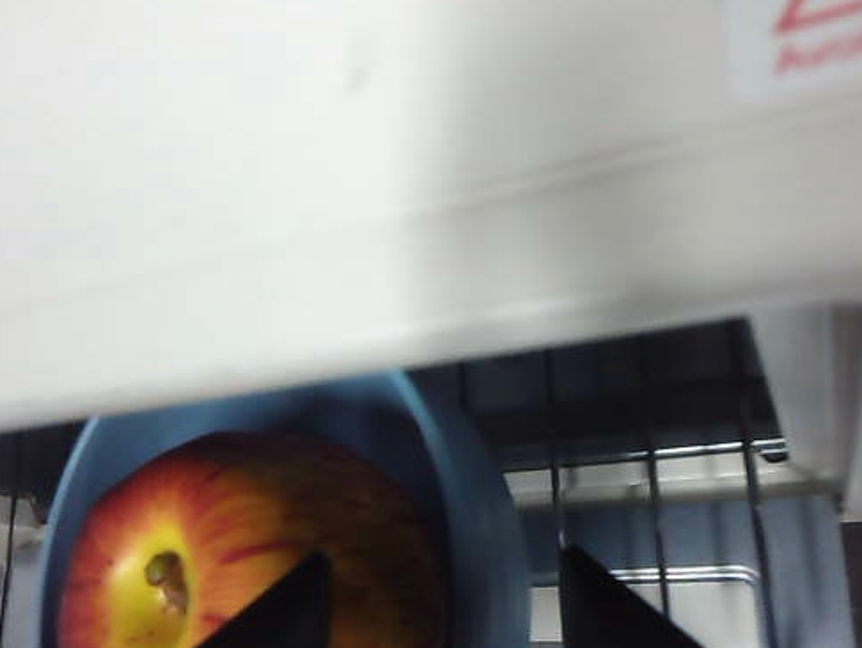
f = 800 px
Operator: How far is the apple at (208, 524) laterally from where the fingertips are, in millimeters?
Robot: 40 millimeters left.
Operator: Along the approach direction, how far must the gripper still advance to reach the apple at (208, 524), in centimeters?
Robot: 1.2 centimeters.
